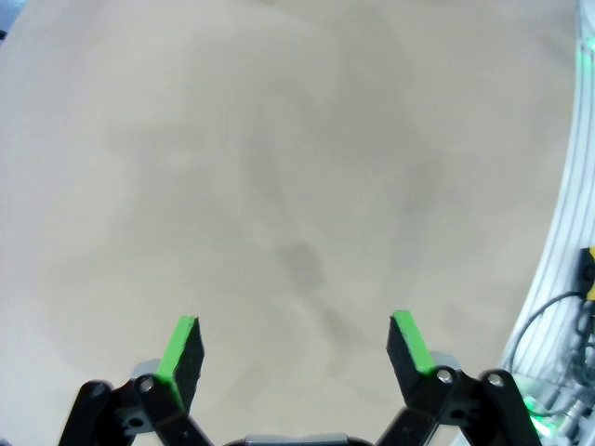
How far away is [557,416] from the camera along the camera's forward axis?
1.095ft

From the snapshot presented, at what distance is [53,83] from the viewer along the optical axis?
0.746 ft

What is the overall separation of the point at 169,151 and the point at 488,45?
0.953ft

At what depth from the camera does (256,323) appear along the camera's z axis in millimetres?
241

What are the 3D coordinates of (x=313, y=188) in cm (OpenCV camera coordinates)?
(1.2, -2.8, 23.9)

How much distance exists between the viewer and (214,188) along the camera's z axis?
0.776ft

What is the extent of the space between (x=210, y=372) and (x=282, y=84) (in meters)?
0.23

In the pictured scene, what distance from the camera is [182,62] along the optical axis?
0.762 ft

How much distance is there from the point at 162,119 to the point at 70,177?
0.09m

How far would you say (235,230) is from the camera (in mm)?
238

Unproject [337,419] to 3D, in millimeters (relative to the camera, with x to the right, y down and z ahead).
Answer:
(34, 157, 245)

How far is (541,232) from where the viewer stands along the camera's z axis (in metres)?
0.25

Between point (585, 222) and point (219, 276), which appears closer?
point (219, 276)

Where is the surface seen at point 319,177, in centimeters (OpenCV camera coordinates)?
(1.6, -3.6, 23.9)

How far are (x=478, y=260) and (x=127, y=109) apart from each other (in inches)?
12.00

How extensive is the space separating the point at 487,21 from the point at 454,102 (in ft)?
0.35

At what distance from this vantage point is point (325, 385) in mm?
244

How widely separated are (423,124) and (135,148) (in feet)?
0.73

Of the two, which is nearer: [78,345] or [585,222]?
[78,345]

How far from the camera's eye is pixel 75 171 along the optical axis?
23.1 cm
